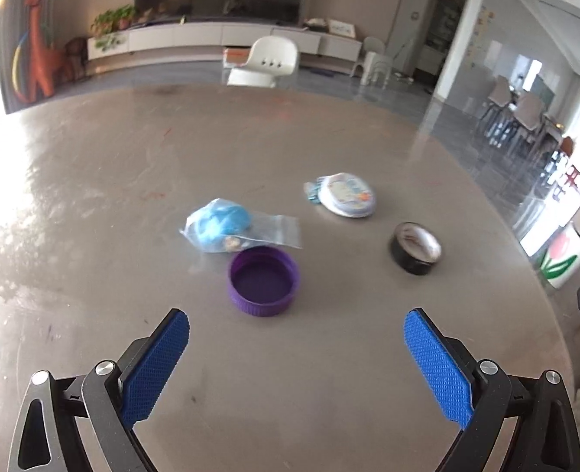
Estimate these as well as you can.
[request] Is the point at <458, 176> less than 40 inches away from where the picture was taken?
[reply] Yep
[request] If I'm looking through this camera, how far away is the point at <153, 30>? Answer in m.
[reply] Its depth is about 1.68 metres.
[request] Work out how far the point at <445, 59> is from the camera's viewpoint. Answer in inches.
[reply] Close to 132 inches.
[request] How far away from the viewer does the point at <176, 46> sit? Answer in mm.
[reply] That's 1887 millimetres.
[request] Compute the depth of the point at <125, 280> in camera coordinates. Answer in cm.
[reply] Its depth is about 17 centimetres.
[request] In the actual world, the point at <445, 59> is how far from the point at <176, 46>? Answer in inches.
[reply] The distance is about 169 inches.
